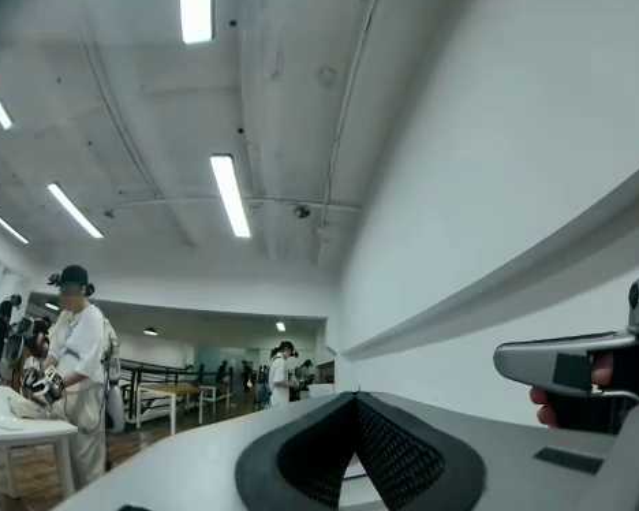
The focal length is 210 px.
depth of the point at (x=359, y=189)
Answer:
2.31 m.
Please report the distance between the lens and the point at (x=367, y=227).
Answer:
2.14 m.
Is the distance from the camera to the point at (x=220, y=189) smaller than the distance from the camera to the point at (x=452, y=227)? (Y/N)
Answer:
N.
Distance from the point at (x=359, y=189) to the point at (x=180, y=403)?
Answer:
5.54 m.
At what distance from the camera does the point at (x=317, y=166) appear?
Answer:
2.27 m.
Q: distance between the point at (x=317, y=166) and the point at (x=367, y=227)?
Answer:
0.89 m.
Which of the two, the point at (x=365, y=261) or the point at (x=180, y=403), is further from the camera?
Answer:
The point at (x=180, y=403).
